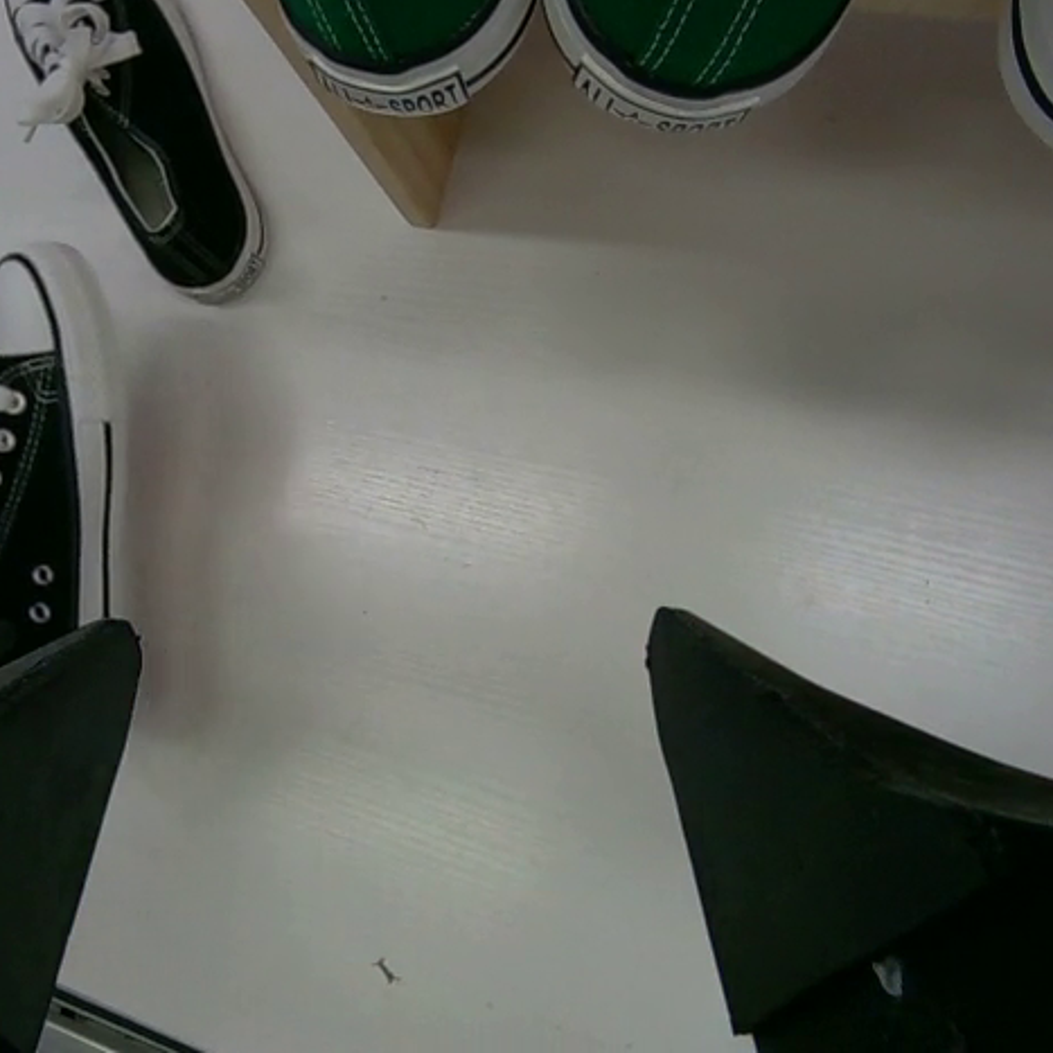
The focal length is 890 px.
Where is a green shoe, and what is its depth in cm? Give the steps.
Pixel: (675, 50)
Edge pixels: (562, 50), (821, 50)
Span in the image = 821 - 562 = 259 px
Physical span ≈ 5.3 cm
Distance = focal length * physical span / span in the image = 890 * 5.3 / 259 = 18.2 cm
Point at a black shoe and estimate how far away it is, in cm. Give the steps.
Pixel: (23, 490)
Edge pixels: (4, 619), (83, 257)
Span in the image = sqrt((83 - 4)^2 + (619 - 257)^2) = 371 px
Physical span ≈ 17.3 cm
Distance = focal length * physical span / span in the image = 890 * 17.3 / 371 = 41.5 cm
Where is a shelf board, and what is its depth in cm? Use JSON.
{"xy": [409, 152], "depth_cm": 40.6}
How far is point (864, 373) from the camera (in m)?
0.391
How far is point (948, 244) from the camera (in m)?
0.386
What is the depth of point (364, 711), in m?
0.443
